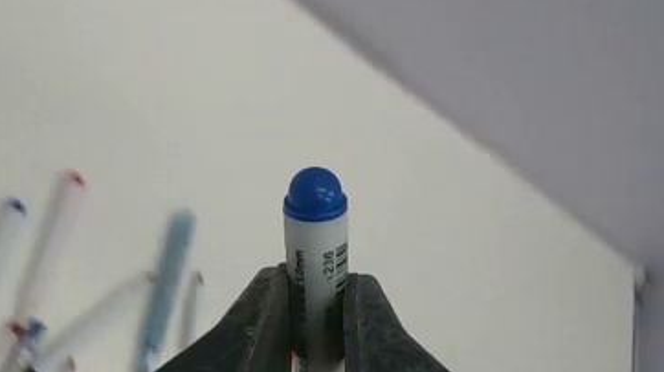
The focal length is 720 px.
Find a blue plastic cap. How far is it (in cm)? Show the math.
Location: (316, 198)
Endpoints: (287, 194), (345, 194)
Span in pixels = 345 - 287 = 58 px
Real span ≈ 1.1 cm
Depth = focal length * real span / span in pixels = 720 * 1.1 / 58 = 13.7 cm
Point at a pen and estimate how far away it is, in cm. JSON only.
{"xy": [6, 224], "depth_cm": 35.4}
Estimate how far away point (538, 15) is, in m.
0.494
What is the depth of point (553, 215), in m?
0.742
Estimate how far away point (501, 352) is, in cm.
63.5
